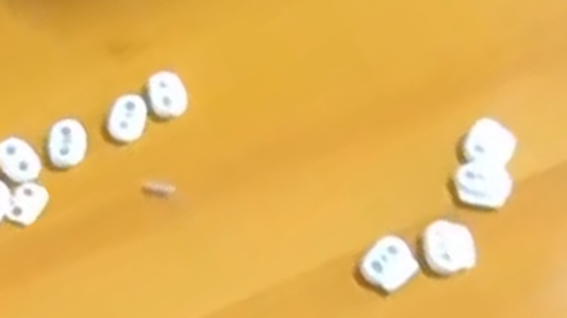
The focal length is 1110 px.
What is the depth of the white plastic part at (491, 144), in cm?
48.5
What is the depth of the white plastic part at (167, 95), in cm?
50.4
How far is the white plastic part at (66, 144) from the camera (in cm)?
49.0
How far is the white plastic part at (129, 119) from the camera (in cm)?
49.7
